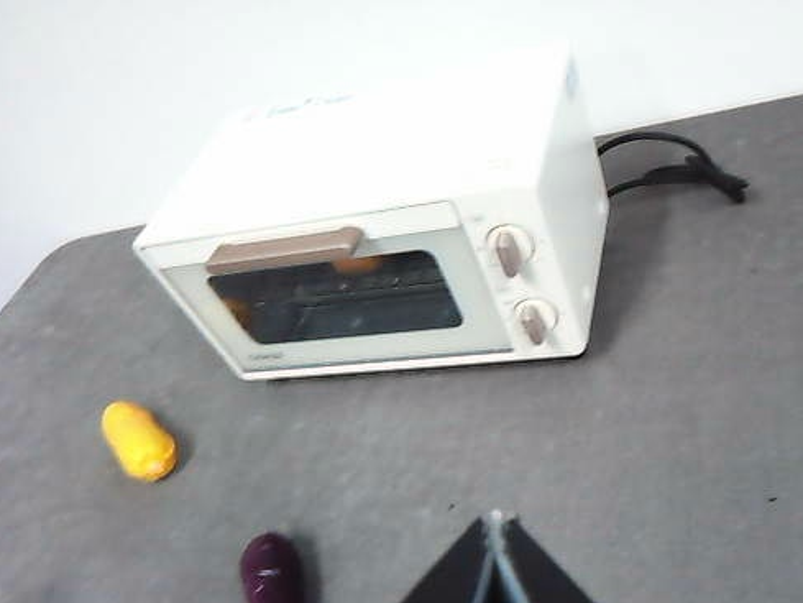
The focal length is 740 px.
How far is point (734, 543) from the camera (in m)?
0.515
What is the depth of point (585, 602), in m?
0.096
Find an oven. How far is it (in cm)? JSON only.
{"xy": [393, 230], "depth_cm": 56.3}
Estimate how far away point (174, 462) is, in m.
0.727
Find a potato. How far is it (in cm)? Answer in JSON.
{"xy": [353, 265], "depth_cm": 60.2}
